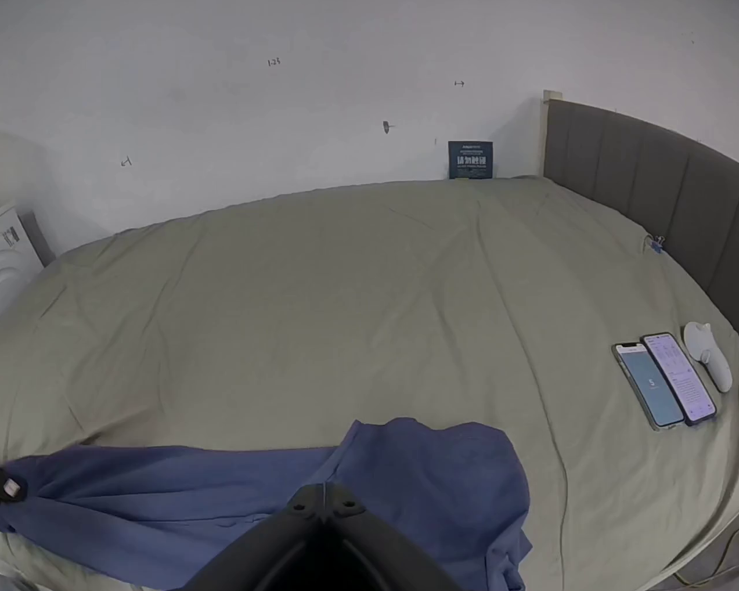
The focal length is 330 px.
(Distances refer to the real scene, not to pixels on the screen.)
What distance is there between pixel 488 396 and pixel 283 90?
108.5cm

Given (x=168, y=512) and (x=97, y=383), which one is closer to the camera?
(x=168, y=512)

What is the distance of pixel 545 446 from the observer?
0.297 m

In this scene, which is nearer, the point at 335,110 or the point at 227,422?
the point at 227,422

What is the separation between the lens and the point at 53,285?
709 millimetres

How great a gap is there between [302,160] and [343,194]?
0.259m

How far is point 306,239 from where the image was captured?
71.6cm

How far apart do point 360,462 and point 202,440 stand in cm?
18.6

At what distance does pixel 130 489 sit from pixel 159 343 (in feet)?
0.868

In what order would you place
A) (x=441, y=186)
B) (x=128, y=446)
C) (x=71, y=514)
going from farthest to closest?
(x=441, y=186) > (x=128, y=446) > (x=71, y=514)

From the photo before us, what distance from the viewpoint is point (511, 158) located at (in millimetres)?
1158

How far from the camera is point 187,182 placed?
1.069m

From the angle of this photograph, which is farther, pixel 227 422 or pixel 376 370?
pixel 376 370

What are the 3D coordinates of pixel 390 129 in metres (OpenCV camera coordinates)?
(0.088, -0.583, 1.077)

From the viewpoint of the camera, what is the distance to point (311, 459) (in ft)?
0.965

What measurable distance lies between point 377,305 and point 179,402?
1.032ft

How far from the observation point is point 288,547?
0.062m

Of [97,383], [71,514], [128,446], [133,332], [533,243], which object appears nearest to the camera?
[71,514]

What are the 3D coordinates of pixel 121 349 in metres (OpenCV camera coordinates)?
(-0.419, 0.078, 0.447)

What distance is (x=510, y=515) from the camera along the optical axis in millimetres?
220

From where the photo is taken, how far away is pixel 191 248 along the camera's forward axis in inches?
29.73

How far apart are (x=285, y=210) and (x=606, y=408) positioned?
86.2 cm

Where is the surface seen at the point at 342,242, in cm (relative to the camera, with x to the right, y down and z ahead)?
(-5.5, -11.2, 68.9)
